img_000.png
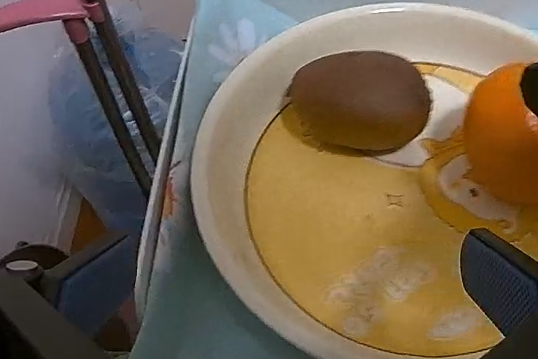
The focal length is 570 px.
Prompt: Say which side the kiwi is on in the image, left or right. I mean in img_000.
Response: right

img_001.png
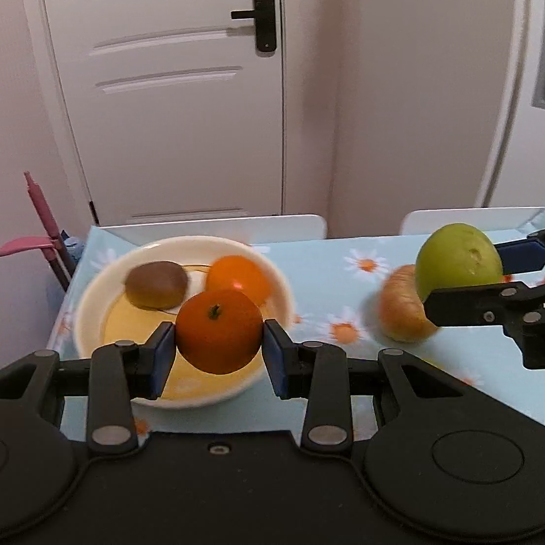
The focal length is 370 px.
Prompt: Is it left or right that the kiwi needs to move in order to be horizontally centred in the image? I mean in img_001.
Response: right

